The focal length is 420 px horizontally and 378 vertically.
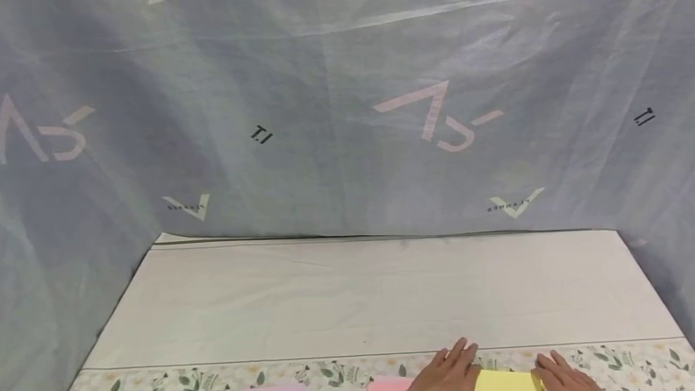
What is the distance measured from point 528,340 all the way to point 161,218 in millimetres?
746

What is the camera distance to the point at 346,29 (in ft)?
1.67

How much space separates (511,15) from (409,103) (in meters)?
0.18

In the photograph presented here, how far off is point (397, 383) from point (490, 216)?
1.241ft

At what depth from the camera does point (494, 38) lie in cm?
50.8

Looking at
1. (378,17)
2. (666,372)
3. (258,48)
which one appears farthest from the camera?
(666,372)

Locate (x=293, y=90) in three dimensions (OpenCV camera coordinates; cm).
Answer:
(-7.6, -16.8, 59.8)

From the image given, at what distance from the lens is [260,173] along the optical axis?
75.4cm

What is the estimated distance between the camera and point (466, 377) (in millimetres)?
595

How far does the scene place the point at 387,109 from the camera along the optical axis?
0.60 metres

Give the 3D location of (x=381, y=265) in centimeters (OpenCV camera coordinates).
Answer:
(7.0, 15.8, 85.7)

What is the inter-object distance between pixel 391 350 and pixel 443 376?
141 mm

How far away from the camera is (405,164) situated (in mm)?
694

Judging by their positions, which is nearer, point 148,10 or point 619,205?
point 148,10

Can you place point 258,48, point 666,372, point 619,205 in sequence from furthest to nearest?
point 619,205, point 666,372, point 258,48

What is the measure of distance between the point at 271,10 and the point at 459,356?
1.966ft

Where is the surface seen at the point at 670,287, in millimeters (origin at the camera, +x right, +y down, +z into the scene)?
(604, 194, 734)

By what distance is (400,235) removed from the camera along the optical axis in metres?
0.88

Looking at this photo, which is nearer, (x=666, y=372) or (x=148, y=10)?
(x=148, y=10)

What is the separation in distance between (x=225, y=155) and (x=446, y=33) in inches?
16.49

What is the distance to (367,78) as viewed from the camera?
571 mm

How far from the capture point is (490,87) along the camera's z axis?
0.56 metres
